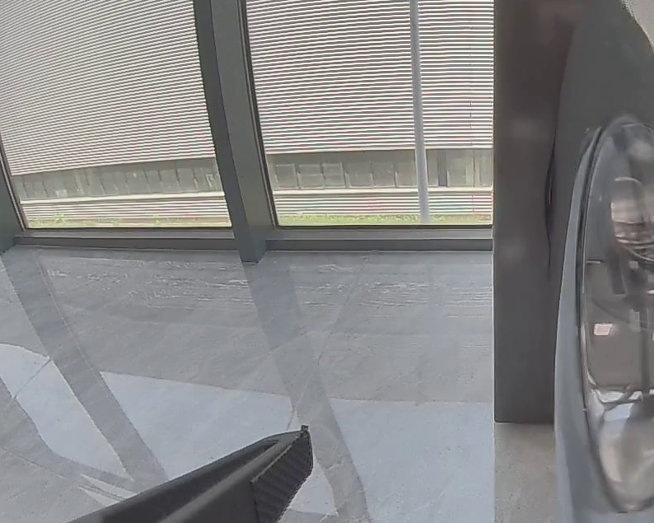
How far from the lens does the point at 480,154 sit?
1.222 meters

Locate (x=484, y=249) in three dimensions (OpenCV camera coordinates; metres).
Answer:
(0.493, -0.035, 1.304)

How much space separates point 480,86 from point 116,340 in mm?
1266

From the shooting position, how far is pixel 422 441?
0.758 meters

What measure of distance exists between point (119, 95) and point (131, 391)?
1.074 m

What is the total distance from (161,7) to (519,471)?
64.30 inches

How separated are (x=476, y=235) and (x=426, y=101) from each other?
448 mm

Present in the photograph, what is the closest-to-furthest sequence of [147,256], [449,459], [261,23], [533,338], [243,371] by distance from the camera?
[533,338], [449,459], [243,371], [261,23], [147,256]

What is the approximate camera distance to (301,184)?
59.34 inches

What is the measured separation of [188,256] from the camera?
1.663 metres

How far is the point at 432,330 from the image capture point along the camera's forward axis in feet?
3.365

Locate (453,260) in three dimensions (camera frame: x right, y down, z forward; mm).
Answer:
(381, 1, 1286)

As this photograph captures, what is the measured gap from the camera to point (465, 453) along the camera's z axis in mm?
706

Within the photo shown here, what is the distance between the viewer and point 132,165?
170.9cm

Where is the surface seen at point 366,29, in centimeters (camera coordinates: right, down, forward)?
(7.9, -67.1, 116.4)

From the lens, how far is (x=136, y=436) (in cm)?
92.0

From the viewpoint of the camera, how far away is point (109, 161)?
5.709 ft

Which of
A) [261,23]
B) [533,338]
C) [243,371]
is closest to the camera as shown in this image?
[533,338]

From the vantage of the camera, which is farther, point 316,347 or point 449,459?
point 316,347

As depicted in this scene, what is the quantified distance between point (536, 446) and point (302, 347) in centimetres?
59.0

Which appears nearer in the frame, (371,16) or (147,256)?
(371,16)

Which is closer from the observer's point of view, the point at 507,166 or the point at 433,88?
the point at 507,166

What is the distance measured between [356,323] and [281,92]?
0.767 m
